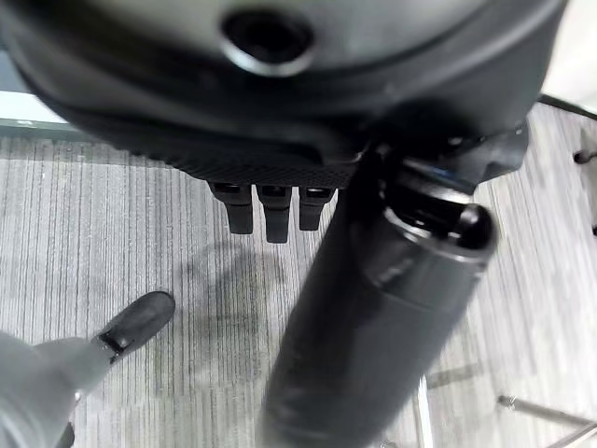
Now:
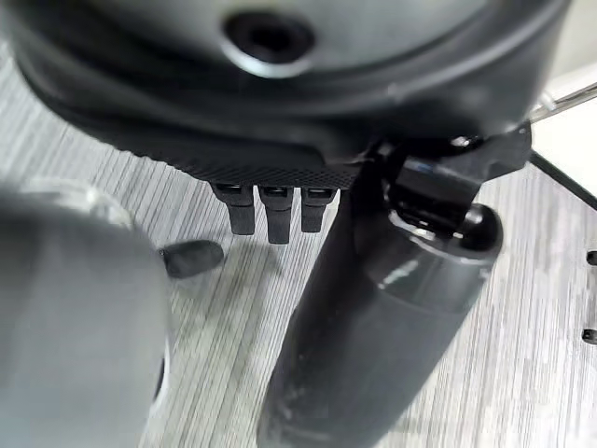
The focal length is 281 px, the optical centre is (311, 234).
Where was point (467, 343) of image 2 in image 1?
[495, 278]
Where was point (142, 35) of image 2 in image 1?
on the gripper
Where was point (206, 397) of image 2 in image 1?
hidden
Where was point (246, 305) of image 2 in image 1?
hidden
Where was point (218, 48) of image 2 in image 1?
on the gripper
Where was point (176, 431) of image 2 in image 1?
out of view
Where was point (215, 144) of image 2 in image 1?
on the gripper
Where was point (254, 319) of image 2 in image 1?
hidden
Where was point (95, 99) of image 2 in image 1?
on the gripper
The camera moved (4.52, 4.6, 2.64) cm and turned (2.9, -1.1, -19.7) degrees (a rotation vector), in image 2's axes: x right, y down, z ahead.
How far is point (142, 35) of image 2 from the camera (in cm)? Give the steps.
In image 1: it moves with the camera, so can't triangulate
Depth ≈ 4.8 cm
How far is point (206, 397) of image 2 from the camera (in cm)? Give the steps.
In image 1: hidden, so can't triangulate
Depth ≈ 56.1 cm
